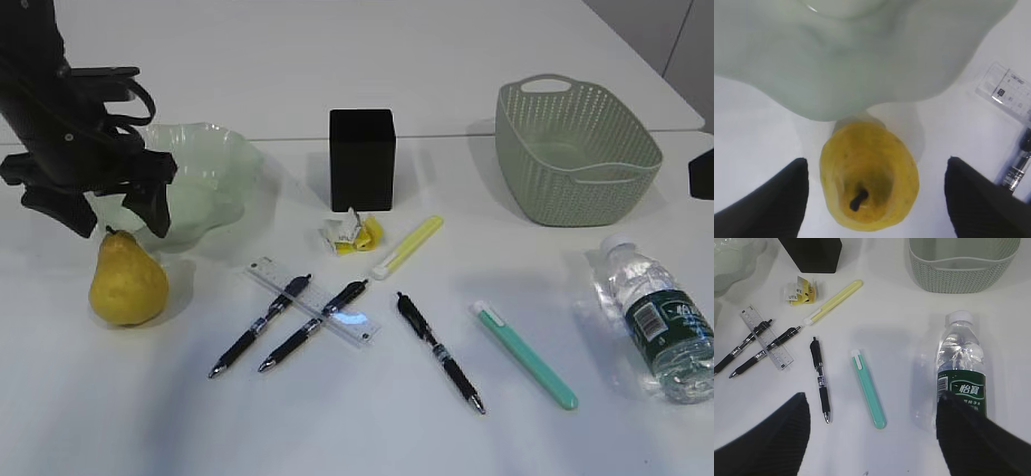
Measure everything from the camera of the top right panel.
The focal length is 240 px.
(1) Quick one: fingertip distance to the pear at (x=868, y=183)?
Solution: 1.1 cm
